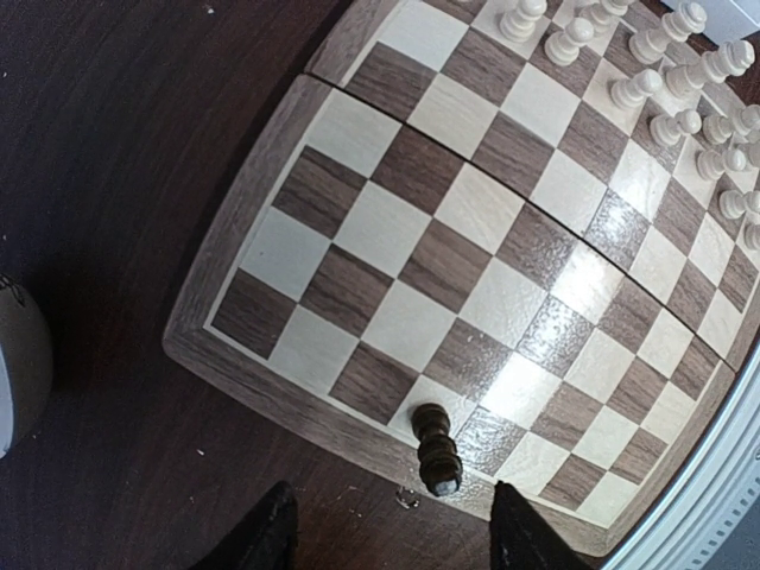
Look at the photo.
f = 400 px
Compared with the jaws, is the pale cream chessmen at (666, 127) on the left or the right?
Right.

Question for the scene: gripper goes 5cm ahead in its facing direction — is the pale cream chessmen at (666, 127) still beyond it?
Yes.

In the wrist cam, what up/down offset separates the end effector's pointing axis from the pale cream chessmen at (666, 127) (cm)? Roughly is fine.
Up 10cm.

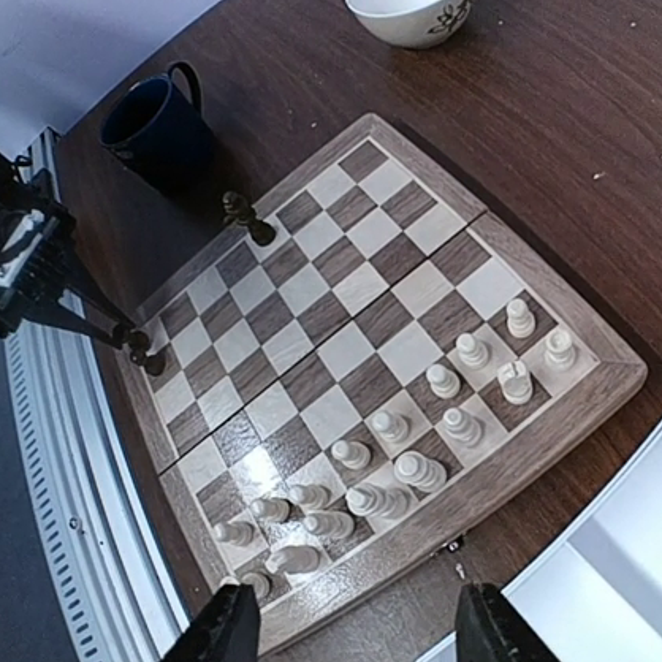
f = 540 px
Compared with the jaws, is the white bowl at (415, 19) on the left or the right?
Right.

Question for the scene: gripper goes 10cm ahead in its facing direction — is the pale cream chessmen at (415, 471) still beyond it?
Yes.

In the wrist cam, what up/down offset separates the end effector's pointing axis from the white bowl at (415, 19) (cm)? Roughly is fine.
Up 16cm.

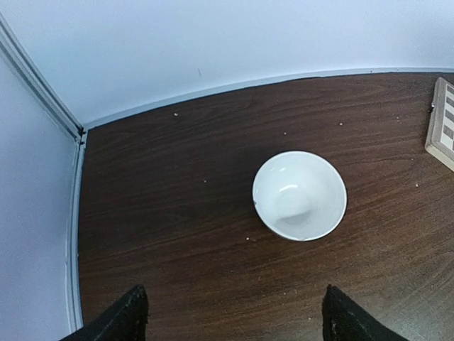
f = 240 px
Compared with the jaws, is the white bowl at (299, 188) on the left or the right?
Right.

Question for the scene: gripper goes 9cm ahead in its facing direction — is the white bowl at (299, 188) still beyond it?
Yes.

